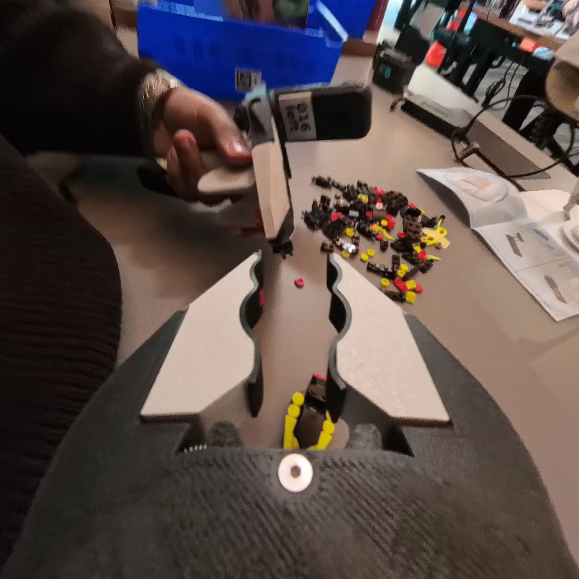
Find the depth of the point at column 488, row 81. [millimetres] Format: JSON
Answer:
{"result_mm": 2407}
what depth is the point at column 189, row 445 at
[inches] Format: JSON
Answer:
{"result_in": 2.5}
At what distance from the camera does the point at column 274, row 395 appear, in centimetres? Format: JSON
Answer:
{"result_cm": 20.0}
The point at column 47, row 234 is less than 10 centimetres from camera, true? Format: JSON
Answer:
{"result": false}
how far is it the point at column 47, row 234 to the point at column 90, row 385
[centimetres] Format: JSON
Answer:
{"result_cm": 10.4}
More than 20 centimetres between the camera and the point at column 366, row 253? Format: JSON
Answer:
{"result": true}
